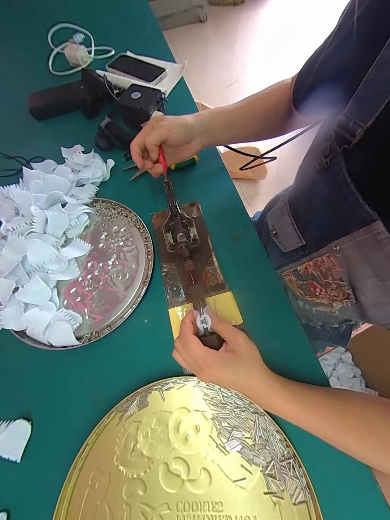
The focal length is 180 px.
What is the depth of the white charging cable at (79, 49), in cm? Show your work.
Edge pixels: (50, 53), (114, 53)
Real size ≈ 19.1 cm
Size in pixels = 114 − 50 = 64 px
Distance from the camera = focal length × real size ÷ size in pixels = 180 × 19.1 ÷ 64 = 53.7 cm
